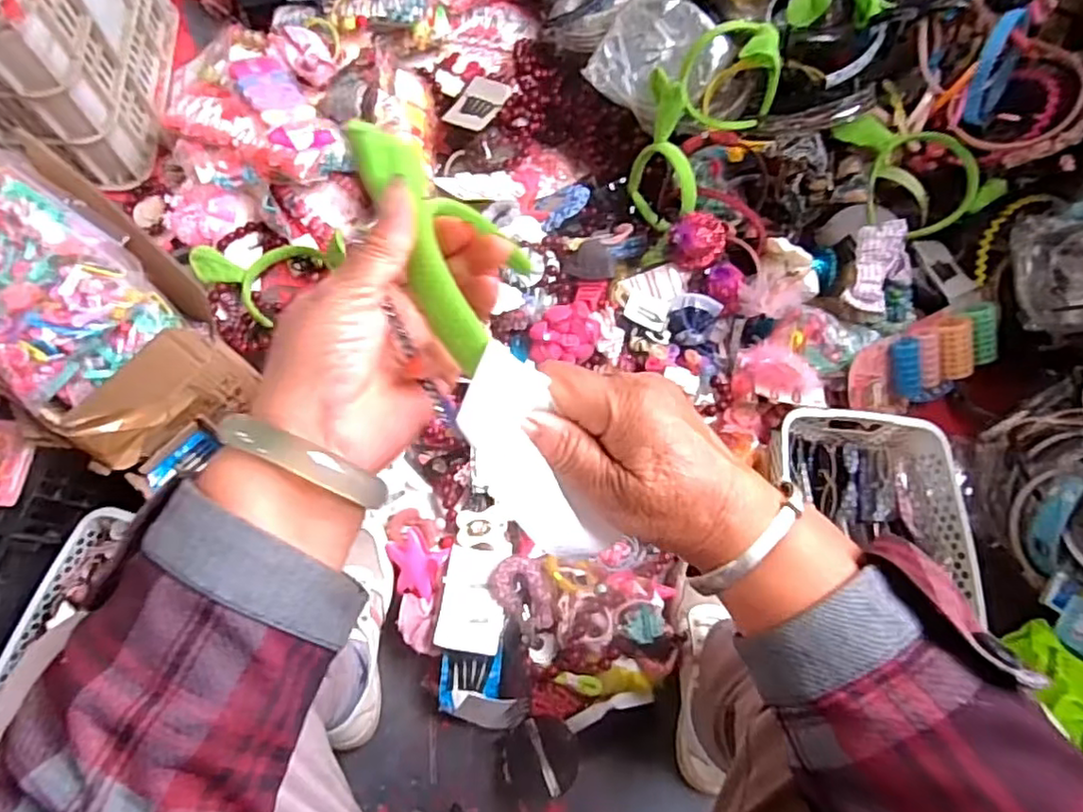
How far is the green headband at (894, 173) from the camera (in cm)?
79.1
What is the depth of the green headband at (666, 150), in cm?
82.3
